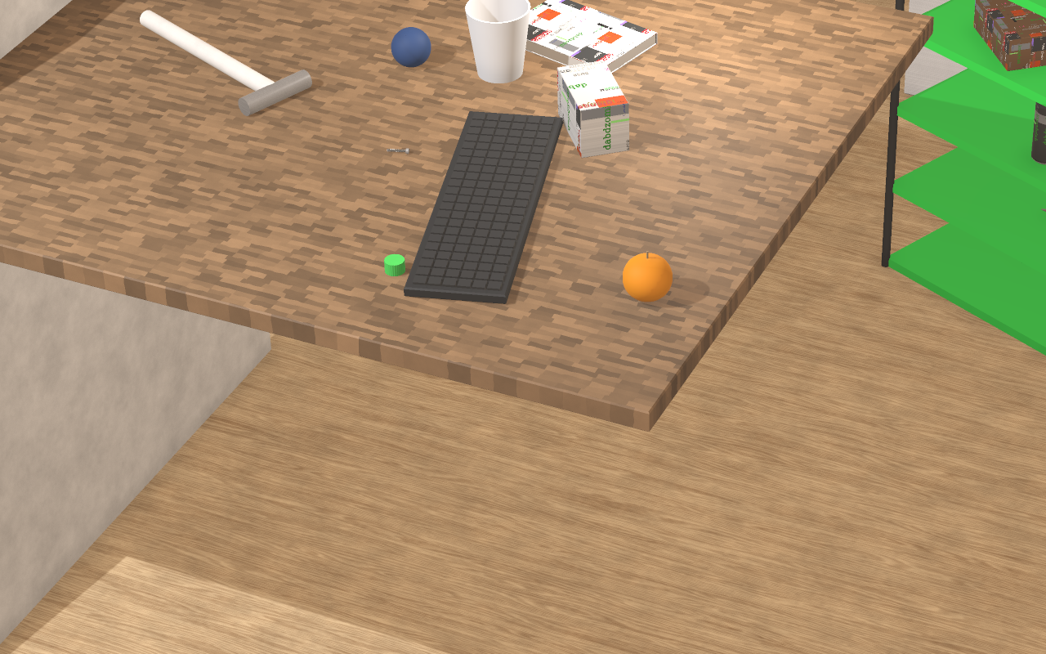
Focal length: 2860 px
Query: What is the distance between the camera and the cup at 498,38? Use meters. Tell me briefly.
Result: Roughly 3.96 m.
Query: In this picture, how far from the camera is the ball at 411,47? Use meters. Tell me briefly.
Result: Maybe 4.01 m.
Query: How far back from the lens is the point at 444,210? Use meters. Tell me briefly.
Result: Roughly 3.71 m from the viewpoint.
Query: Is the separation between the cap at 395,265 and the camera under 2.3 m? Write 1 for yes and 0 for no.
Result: 0
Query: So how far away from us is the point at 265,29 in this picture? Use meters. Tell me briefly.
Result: About 4.16 m.
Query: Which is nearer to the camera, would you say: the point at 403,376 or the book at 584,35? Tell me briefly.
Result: The book at 584,35, by the look of it.
